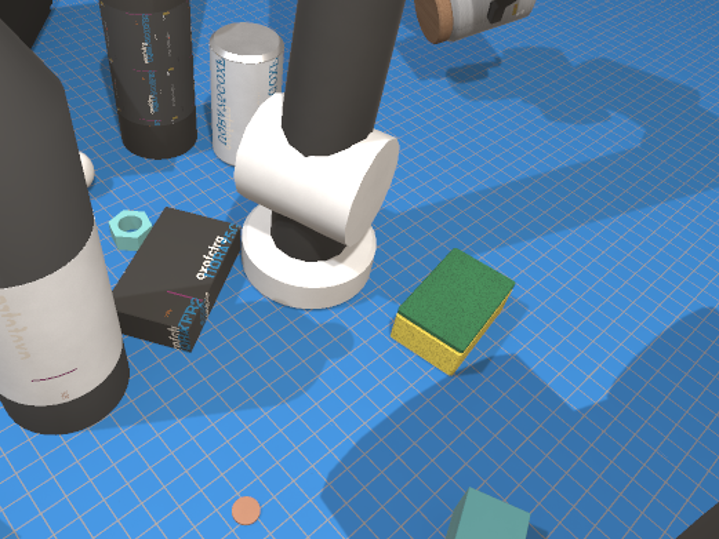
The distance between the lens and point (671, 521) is 44.4 cm.
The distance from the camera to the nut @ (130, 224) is 54.3 cm.
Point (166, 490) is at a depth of 40.2 cm.
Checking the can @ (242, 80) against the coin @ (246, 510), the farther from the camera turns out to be the can.
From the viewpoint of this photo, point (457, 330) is 47.9 cm away.
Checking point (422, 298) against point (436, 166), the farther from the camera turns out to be point (436, 166).
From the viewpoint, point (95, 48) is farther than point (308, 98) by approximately 31.9 cm.
